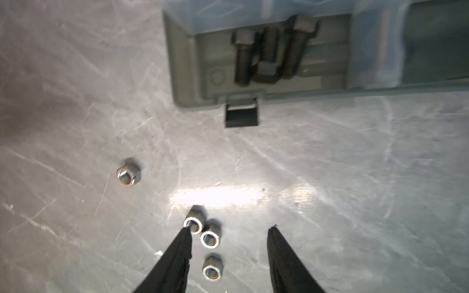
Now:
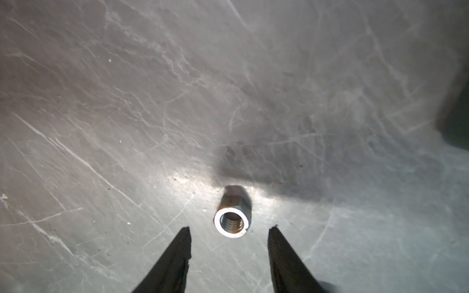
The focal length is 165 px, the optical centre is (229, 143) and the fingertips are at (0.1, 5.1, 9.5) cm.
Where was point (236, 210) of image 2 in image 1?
[124, 169]
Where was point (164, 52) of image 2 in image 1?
[73, 96]
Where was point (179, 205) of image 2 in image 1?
[105, 179]
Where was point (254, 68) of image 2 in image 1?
[113, 93]
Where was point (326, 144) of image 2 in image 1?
[159, 121]
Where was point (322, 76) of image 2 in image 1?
[143, 88]
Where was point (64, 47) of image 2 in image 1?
[28, 107]
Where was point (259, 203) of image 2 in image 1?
[143, 165]
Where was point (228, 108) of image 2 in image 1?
[109, 116]
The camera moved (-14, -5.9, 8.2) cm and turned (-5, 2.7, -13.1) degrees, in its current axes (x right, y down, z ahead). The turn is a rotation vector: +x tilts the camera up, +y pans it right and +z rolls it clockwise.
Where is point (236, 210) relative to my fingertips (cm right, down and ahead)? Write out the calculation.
Same point in image 1: (124, 169)
Lens distortion: small
With the camera's turn undone = (124, 169) rotated by (5, -2.7, 13.1) degrees = (112, 129)
Shift in x = 112 - 236 = -124 px
Pixels from centre = 112 - 229 = -117 px
Depth = (focal length × move right - pixels from centre × move ahead) / shift = (165 × (-14) - (-117) × 8.2) / (-124) = (-2310 - (-959.4)) / (-124) = -1350.6 / (-124) = 10.9 cm
Right of the camera ≈ 0.4 cm
Down from the camera ≈ 4.2 cm
From the fingertips = (right, down, depth) - fingertips = (0.4, 4.2, 10.9) - (0.1, 5.1, 9.5) = (0.3, -0.9, 1.4) cm
Between the fingers? no
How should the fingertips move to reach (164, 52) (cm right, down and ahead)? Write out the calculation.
Same point in image 1: (73, 96)
Lens distortion: small
With the camera's turn undone = (73, 96) rotated by (5, -2.7, 13.1) degrees = (69, 39)
Shift in x = 69 - 164 = -95 px
Pixels from centre = 69 - 229 = -160 px
Depth = (focal length × move right - pixels from centre × move ahead) / shift = (165 × (-14) - (-160) × 8.2) / (-95) = (-2310 - (-1312)) / (-95) = -998 / (-95) = 10.5 cm
Right of the camera ≈ -4.2 cm
Down from the camera ≈ -5.4 cm
From the fingertips = (right, down, depth) - fingertips = (-4.2, -5.4, 10.5) - (0.1, 5.1, 9.5) = (-4.3, -10.5, 1.0) cm
Between the fingers? no
